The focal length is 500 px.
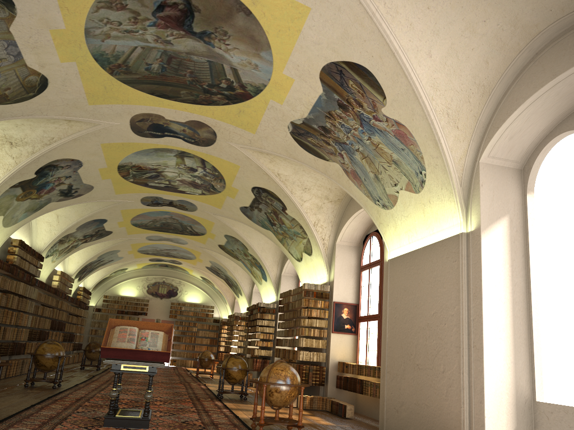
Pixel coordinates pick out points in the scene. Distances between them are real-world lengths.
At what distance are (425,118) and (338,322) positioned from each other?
340 inches

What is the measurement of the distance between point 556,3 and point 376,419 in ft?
36.2

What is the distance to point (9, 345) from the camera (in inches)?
720

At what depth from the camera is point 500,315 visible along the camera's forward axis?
27.8ft

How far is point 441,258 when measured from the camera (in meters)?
9.75

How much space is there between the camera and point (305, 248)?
1780 cm

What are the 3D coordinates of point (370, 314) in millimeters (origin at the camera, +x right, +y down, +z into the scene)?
(2547, 2757, 15208)

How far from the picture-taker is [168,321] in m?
39.3

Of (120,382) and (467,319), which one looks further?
(120,382)

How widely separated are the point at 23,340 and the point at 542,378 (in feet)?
70.1

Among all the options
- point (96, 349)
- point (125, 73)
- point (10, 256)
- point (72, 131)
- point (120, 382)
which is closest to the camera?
point (120, 382)

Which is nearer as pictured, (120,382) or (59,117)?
(120,382)

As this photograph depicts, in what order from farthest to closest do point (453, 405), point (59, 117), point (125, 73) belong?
point (59, 117)
point (125, 73)
point (453, 405)

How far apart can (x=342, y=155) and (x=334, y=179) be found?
4.08ft

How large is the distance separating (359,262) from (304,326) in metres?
2.81

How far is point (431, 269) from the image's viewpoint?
10.1 m

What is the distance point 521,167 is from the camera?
30.4 feet

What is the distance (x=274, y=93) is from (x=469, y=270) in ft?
18.4

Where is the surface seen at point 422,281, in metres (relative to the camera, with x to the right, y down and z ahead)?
(2.83, 1.19, 10.34)

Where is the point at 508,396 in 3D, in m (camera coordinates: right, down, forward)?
(3.63, 2.82, 8.17)

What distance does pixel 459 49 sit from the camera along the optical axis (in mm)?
8143

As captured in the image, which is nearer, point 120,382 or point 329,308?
point 120,382

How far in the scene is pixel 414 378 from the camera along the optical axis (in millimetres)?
10143
